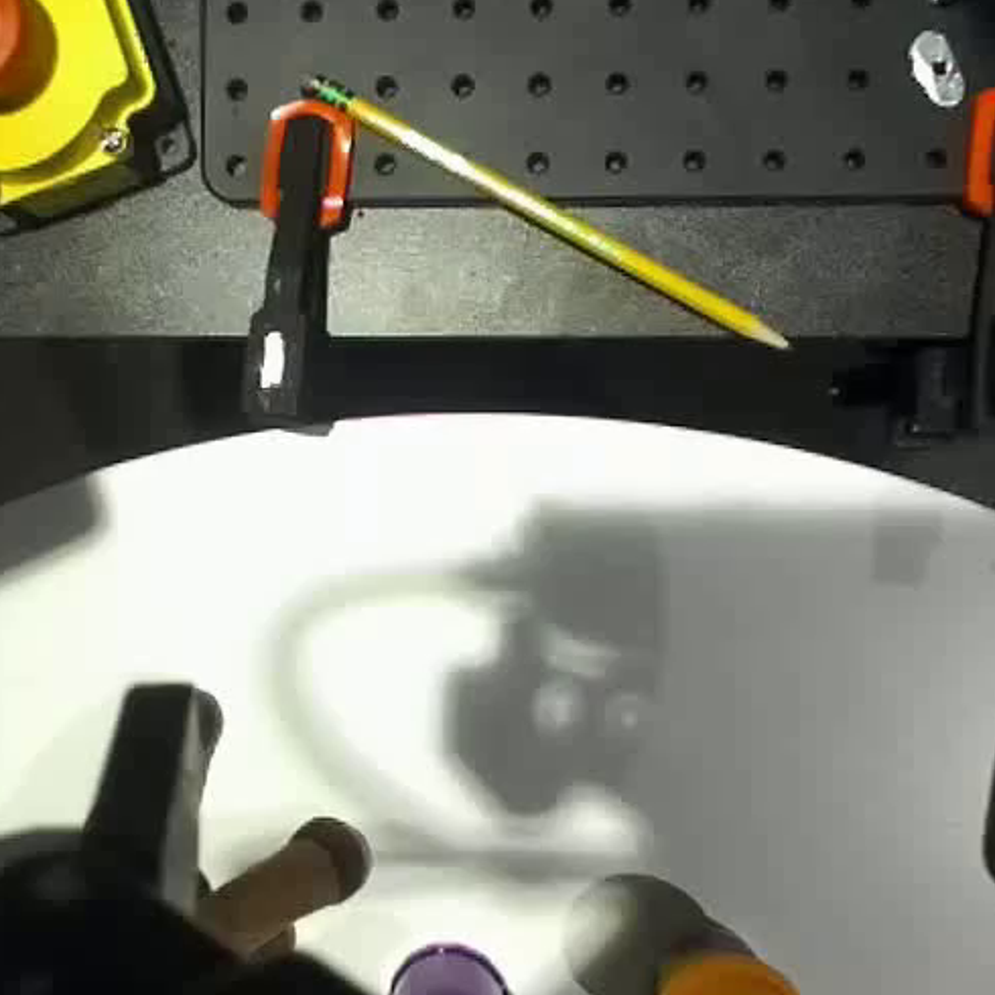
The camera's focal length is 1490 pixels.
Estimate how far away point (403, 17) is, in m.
0.511
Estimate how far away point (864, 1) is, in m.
0.500
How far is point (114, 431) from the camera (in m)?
1.343
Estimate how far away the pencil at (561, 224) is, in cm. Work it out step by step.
Real size ≈ 18.5 cm
Opposite edges: (306, 83), (786, 348)
Size in the image = √((786 − 306)² + (348 − 83)²) = 548 px
Depth = focal length × real size ÷ size in the image = 1490 × 18.5 ÷ 548 = 50.3 cm
